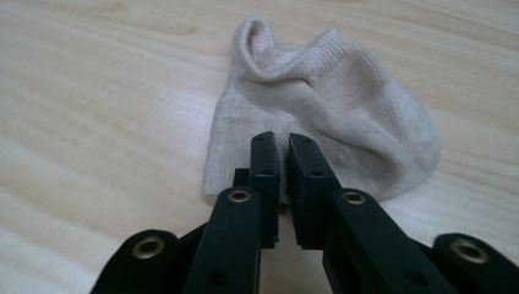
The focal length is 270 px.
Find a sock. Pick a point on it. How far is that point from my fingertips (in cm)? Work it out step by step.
Where the fingertips would meet: at (280, 162), depth ≈ 11.2 cm
Sock: at (317, 90), depth ≈ 10.9 cm
Ahead = object depth - fingertip depth = 10.9 - 11.2 = -0.3 cm
Right of the fingertips ≈ 1.5 cm
Down from the fingertips ≈ -3.0 cm
Total distance = √(ahead² + right² + down²) = √((-0.3)² + 1.5² + (-3.0)²) = 3.4 cm
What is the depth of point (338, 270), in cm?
6.7
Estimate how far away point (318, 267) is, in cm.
10.1
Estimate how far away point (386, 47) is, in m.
0.143
